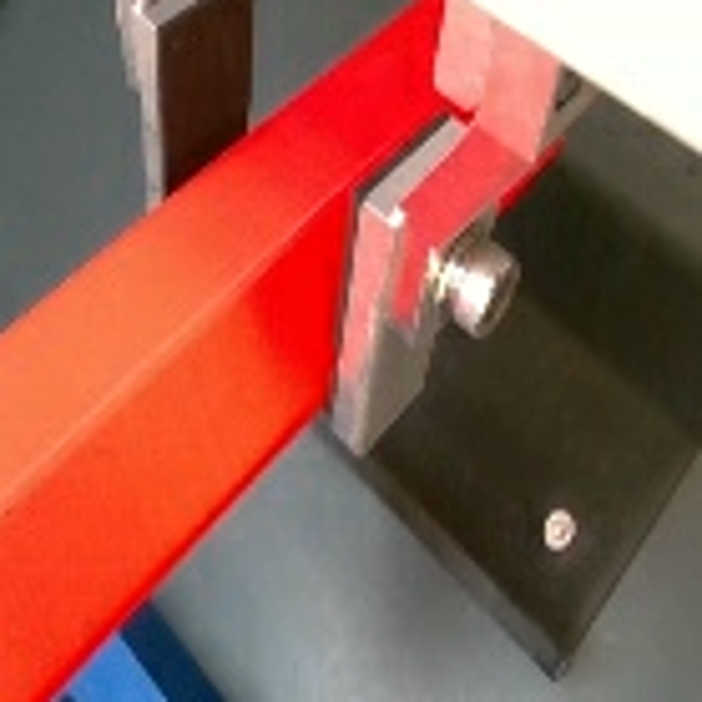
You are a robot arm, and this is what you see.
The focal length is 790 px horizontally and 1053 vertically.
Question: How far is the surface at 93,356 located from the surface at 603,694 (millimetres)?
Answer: 224

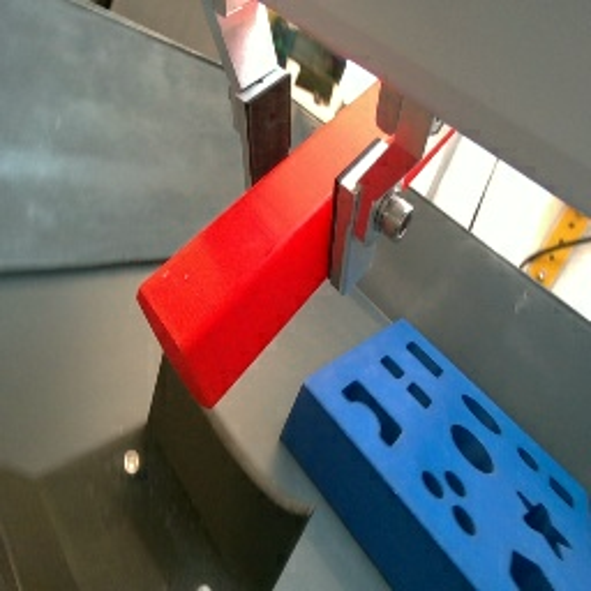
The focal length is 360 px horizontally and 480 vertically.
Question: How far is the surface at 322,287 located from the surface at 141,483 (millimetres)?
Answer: 367

